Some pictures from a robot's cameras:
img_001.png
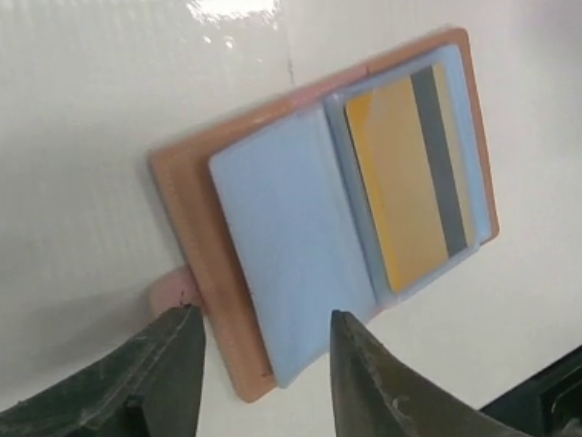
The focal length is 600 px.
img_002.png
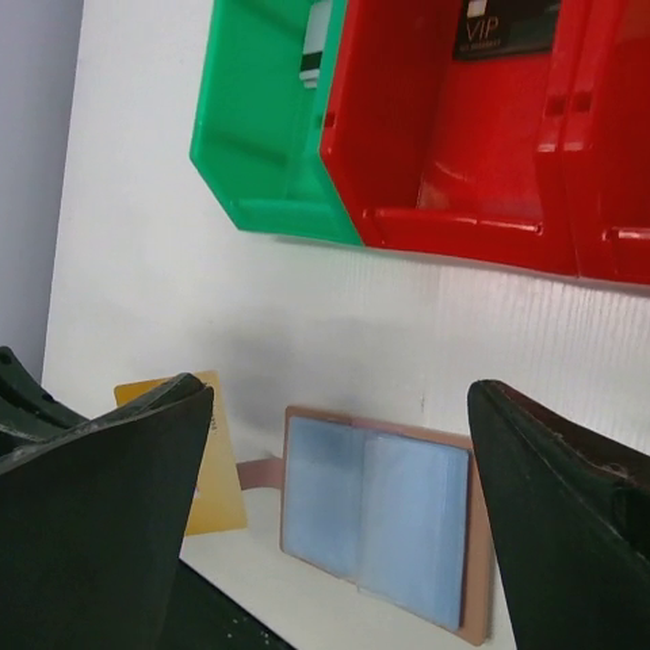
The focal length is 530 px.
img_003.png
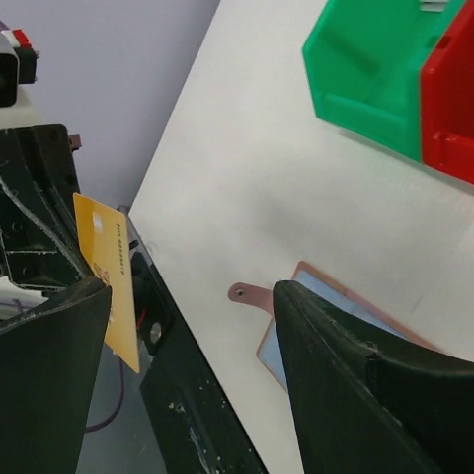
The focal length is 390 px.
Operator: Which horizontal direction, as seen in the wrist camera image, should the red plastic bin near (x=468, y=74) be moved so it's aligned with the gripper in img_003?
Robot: left
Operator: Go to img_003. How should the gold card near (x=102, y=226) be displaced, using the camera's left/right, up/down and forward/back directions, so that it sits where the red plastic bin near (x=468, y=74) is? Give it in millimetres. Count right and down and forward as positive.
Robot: 199, -87, 30
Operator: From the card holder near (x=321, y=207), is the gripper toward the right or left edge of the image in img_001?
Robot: left
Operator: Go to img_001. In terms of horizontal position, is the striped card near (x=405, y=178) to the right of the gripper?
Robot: yes
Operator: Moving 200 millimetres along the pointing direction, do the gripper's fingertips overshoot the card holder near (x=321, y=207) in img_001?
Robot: yes
